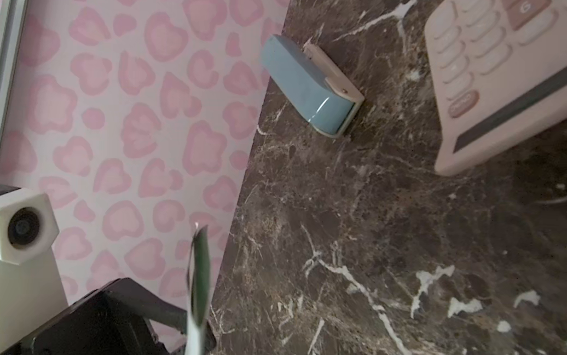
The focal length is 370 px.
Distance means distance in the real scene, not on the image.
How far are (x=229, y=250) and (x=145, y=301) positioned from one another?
0.381m

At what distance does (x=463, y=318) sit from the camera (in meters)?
0.250

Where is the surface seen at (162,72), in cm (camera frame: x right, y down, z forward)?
(-20.4, -16.5, 59.1)

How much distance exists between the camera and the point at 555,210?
227mm

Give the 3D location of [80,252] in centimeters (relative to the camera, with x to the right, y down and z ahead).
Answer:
(-34.8, 12.1, 56.7)

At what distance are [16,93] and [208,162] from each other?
1.088 feet

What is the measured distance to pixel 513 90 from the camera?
0.227 metres

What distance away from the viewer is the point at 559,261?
0.721 feet

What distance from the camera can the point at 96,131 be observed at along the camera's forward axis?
1.823 feet

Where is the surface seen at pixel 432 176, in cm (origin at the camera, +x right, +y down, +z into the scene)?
(9.8, 0.0, 29.5)

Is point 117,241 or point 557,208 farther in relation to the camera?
point 117,241

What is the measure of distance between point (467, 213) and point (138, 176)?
19.23 inches

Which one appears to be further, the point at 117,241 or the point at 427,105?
the point at 117,241

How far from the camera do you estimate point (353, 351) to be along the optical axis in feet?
1.029

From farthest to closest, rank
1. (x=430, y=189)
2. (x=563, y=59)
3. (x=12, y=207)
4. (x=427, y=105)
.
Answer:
(x=427, y=105), (x=430, y=189), (x=563, y=59), (x=12, y=207)

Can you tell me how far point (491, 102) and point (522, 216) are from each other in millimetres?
60

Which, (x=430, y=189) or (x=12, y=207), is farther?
(x=430, y=189)

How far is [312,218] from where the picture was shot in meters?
0.404

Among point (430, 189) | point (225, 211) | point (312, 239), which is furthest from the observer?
point (225, 211)

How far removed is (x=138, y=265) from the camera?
0.614 metres

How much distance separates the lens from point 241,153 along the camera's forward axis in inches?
26.44

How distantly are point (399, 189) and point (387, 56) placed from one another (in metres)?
0.120

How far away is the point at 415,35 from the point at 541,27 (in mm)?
122
